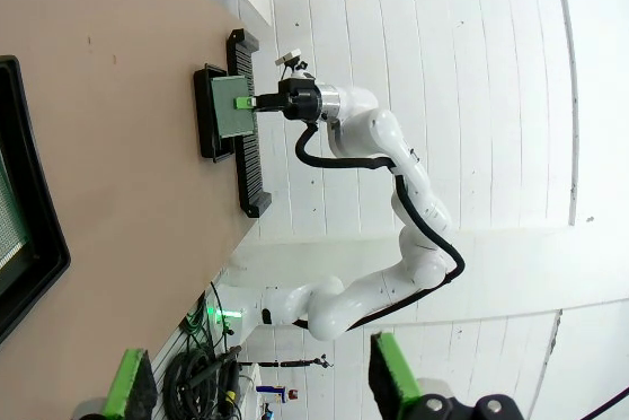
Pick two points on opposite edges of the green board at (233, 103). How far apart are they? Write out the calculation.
Physical size ≈ 11.9 cm
Edges: (229, 77), (238, 134)
Size in the image = √((238 - 229)² + (134 - 77)²) = 58 px
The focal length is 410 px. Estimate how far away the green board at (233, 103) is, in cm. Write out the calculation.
Distance from the camera = focal length × physical size / size in the image = 410 × 11.9 / 58 = 84.1 cm
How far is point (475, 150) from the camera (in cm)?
198.0
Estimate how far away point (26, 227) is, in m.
0.314
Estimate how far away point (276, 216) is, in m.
2.303
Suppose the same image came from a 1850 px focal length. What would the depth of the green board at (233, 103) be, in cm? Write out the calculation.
Distance from the camera = focal length × physical size / size in the image = 1850 × 11.9 / 58 = 379.6 cm
